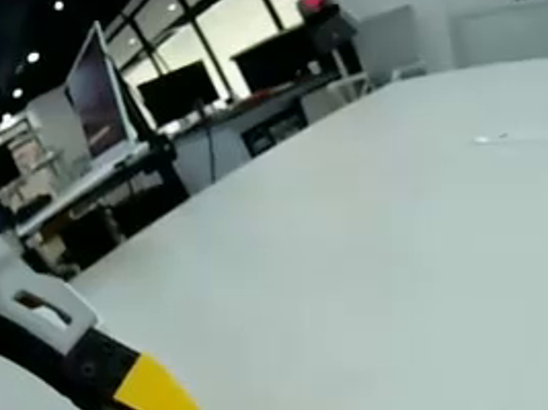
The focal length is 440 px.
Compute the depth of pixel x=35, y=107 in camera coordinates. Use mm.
4230mm
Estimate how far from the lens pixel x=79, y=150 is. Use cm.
417.4cm
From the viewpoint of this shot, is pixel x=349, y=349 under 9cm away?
no
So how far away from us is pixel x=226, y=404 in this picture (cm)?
21.0cm
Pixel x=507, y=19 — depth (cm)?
97.8cm
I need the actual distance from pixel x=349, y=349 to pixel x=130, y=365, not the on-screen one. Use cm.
12.5cm
